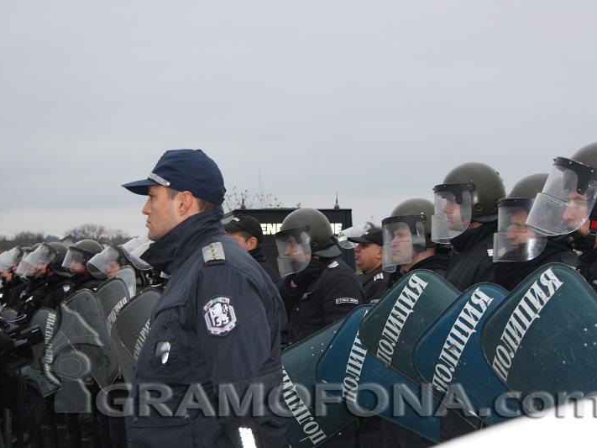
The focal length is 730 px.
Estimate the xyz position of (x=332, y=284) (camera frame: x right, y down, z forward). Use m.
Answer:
(0.26, 0.46, 5.61)

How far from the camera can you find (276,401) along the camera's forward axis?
258cm

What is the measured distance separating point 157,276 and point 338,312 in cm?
306

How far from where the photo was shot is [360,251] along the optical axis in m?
7.06

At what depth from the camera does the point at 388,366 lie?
3.85 meters

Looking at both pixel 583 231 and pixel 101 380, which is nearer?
pixel 583 231

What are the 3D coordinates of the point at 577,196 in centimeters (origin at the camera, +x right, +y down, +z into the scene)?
(134, -13, 352)

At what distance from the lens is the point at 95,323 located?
19.2 feet

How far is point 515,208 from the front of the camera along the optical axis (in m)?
4.28

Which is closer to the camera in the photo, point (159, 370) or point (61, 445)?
point (159, 370)

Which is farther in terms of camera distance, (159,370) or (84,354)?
(84,354)

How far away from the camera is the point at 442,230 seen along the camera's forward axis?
5.06 m

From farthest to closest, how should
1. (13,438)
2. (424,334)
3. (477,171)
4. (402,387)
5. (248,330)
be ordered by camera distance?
(13,438) → (477,171) → (402,387) → (424,334) → (248,330)

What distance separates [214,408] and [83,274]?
7.45 meters

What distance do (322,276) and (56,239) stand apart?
743 inches

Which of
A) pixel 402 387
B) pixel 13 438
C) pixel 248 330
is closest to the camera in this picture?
pixel 248 330

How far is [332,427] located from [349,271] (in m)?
1.58

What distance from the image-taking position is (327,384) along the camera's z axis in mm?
4262

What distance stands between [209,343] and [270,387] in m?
0.26

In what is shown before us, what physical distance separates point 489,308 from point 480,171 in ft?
7.93

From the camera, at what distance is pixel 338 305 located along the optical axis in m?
5.48

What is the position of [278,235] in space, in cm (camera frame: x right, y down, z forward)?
(-19, 11, 679)

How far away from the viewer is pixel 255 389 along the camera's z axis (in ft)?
8.14
